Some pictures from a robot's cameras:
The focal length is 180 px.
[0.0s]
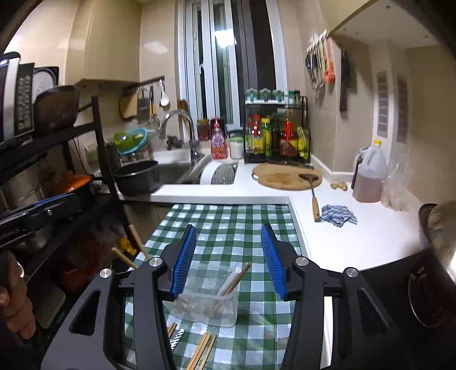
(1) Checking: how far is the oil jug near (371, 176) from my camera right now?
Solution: about 49.5cm
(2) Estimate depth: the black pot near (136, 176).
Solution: about 65.6cm
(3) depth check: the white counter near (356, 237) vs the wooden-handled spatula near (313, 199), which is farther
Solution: the wooden-handled spatula
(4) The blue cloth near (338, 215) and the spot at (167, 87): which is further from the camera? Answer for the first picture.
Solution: the spot at (167, 87)
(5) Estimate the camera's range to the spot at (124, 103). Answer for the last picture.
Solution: about 110.5cm
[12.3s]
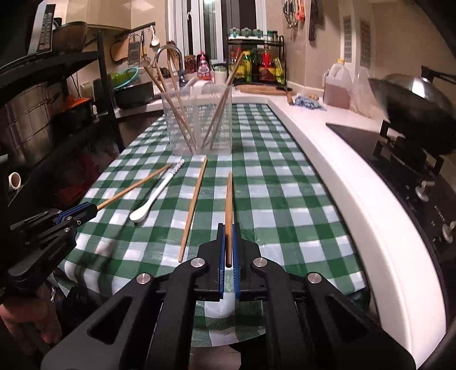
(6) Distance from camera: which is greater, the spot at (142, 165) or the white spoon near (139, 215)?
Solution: the spot at (142, 165)
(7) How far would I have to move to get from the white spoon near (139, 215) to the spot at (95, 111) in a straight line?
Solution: about 107.5cm
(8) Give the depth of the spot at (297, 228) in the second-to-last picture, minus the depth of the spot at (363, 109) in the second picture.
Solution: -8.4cm
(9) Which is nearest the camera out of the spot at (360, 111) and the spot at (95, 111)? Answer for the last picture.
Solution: the spot at (360, 111)
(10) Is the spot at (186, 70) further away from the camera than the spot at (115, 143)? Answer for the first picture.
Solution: yep
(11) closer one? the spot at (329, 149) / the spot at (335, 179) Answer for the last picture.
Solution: the spot at (335, 179)
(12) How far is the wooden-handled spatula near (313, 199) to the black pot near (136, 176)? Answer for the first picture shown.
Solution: about 68.8cm
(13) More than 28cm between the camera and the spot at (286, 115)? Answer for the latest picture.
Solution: yep
